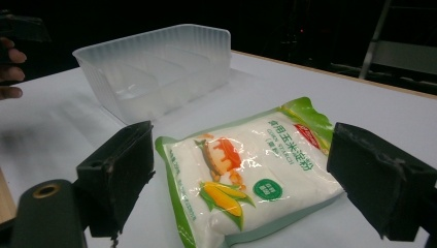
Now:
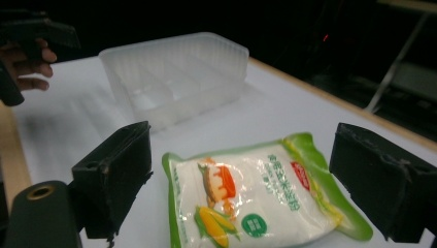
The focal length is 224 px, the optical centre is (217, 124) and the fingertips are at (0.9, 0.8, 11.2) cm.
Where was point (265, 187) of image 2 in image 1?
[271, 152]
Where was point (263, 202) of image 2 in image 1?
[272, 166]
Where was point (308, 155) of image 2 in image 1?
[310, 118]
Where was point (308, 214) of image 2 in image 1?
[324, 170]
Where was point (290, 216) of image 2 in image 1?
[304, 175]
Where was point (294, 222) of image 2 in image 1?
[310, 180]
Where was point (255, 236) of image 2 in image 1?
[270, 199]
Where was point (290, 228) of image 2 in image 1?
[307, 187]
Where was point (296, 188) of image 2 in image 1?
[305, 148]
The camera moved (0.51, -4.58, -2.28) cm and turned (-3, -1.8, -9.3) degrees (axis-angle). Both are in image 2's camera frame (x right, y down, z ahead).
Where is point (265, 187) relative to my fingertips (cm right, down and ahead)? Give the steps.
Same point in image 1: (271, 152)
Lens distortion: small
Without the rotation = (271, 152) rotated by (3, 1.8, 9.3) degrees = (274, 149)
Shift in y = 149 - 187 = -38 px
Pixels from centre = 149 - 124 = 25 px
Depth = (focal length × move down - pixels from centre × move ahead) / shift = (224 × (-4.58) - 25 × (-2.28)) / (-38) = (-1025.92 - (-57)) / (-38) = -968.92 / (-38) = 25.5 cm
Right of the camera = (x - centre x) × depth / focal length = (265 - 217) × 25.5 / 224 = 5.5 cm
Down from the camera = (y - centre y) × depth / focal length = (187 - 124) × 25.5 / 224 = 7.2 cm
Offset = (right, down, depth) - fingertips = (5.5, 7.2, 25.5) - (0.9, 0.8, 11.2) = (4.6, 6.4, 14.3) cm
Between the fingers? no
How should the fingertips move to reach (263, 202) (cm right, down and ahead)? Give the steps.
Same point in image 1: (272, 166)
Lens distortion: small
Without the rotation = (272, 166) rotated by (3, 1.8, 9.3) degrees = (272, 163)
Shift in y = 163 - 202 = -39 px
Pixels from centre = 163 - 124 = 39 px
Depth = (focal length × move down - pixels from centre × move ahead) / shift = (224 × (-4.58) - 39 × (-2.28)) / (-39) = (-1025.92 - (-88.92)) / (-39) = -937 / (-39) = 24.0 cm
Right of the camera = (x - centre x) × depth / focal length = (263 - 217) × 24.0 / 224 = 4.9 cm
Down from the camera = (y - centre y) × depth / focal length = (202 - 124) × 24.0 / 224 = 8.4 cm
Offset = (right, down, depth) - fingertips = (4.9, 8.4, 24.0) - (0.9, 0.8, 11.2) = (4.0, 7.6, 12.8) cm
Between the fingers? no
